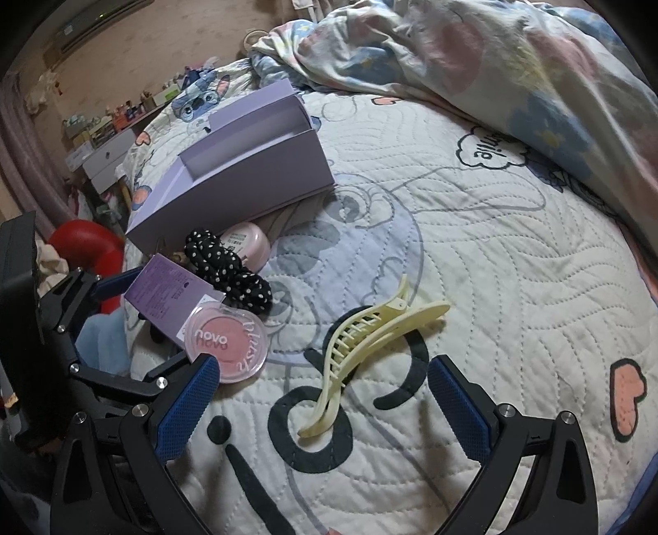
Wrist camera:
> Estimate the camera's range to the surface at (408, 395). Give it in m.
0.122 m
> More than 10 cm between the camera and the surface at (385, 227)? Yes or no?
yes
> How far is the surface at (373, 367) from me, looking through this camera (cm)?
13.9 cm
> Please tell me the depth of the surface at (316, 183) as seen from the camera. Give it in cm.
21.3 cm
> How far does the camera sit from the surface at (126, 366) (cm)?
21.4 cm
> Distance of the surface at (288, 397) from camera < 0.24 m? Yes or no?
yes
